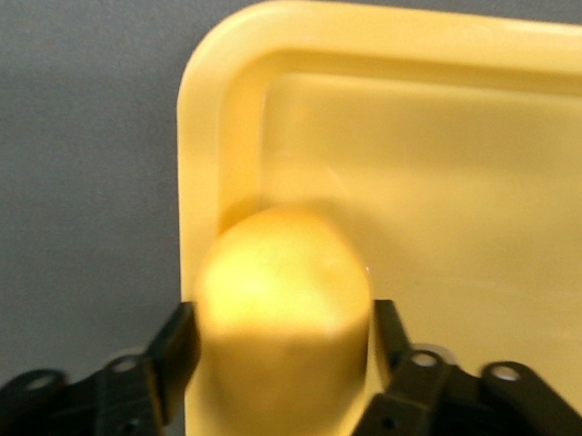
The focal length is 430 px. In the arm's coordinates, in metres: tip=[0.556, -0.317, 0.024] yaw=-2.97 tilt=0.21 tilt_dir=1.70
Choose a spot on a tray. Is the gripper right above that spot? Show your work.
Tray: pixel (482, 151)
Going straight down, the gripper lands at: (287, 338)
Error right in the image ~ 0.077 m
Error up in the image ~ 0.068 m
Image right, in the arm's axes = (cos(yaw), sin(yaw)) = (cos(-2.97), sin(-2.97)) = (-0.985, -0.171)
Image up, in the arm's axes = (-sin(yaw), cos(yaw)) = (0.171, -0.985)
Move = error right * image right + error up * image up = 0.077 * (-0.985, -0.171) + 0.068 * (0.171, -0.985) = (-0.064, -0.080) m
New position = tip + move = (0.556, -0.317) + (-0.064, -0.080) = (0.492, -0.397) m
Length of the move = sqrt((-0.064)**2 + (-0.080)**2) = 0.102 m
Lined up (within 0.02 m)? 0.102 >= 0.02, so no
